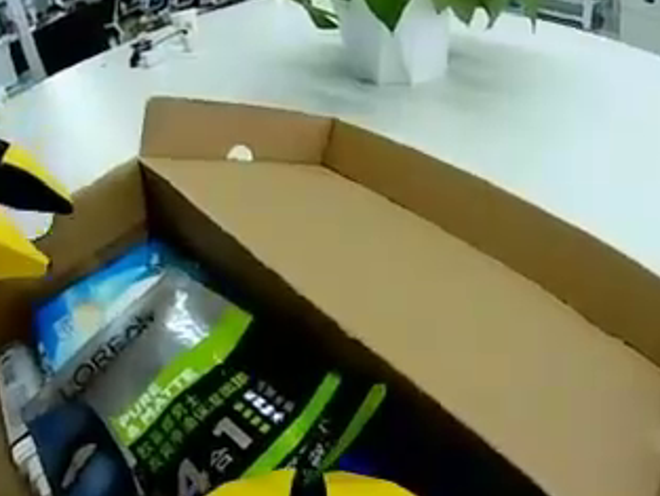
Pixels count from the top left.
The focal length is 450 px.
The camera is separated from the pouch @ (211, 402) by 147 mm.
The packet @ (100, 300) is at a depth of 238 mm.
The spot at pixel (650, 395) is at a depth of 145 mm.
Comparing the shoe box @ (475, 336) and the table @ (625, 138), the smaller distance from the camera belongs to the shoe box.
